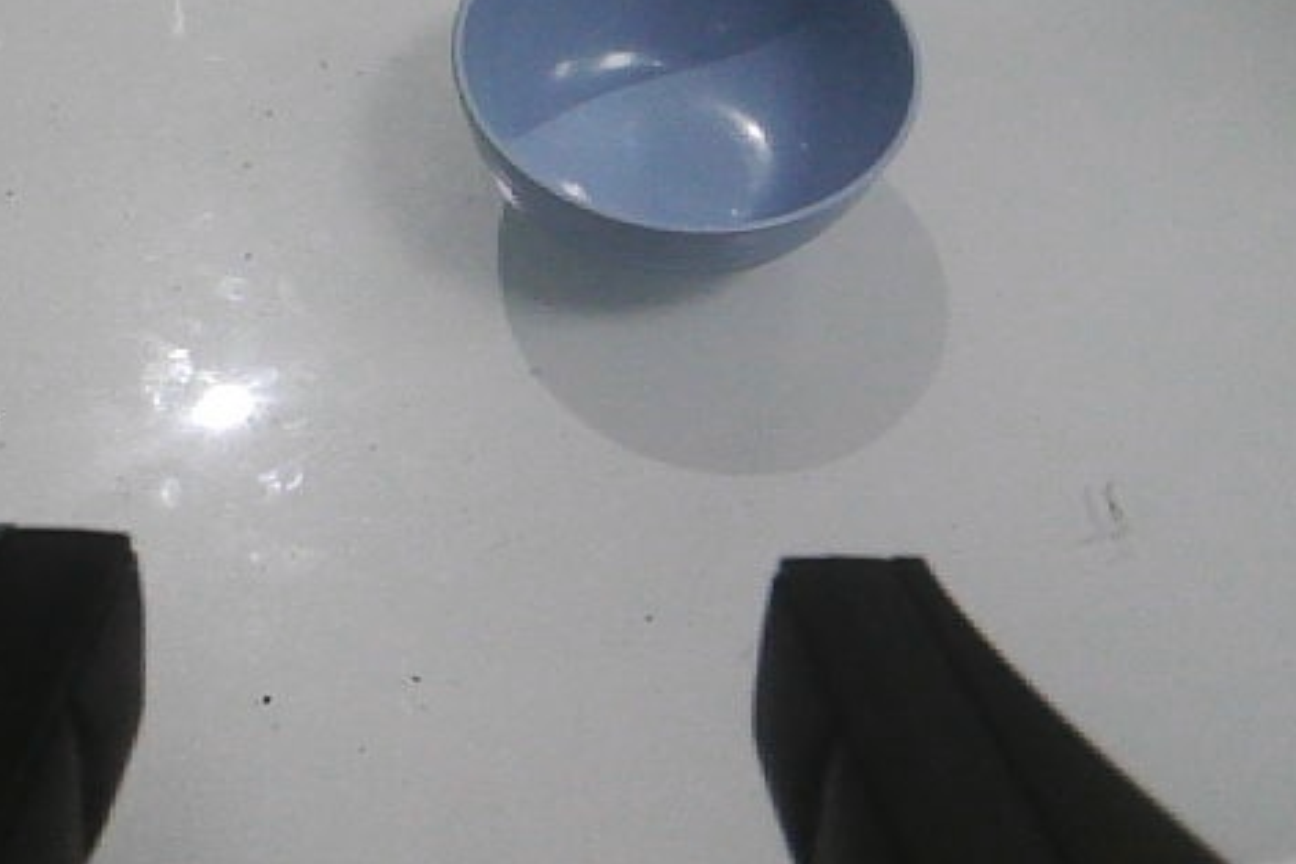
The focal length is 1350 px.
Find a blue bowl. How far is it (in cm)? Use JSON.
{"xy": [683, 75], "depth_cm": 45.3}
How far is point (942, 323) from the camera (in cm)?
40.6
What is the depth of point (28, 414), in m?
0.389
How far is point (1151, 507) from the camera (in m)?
0.372
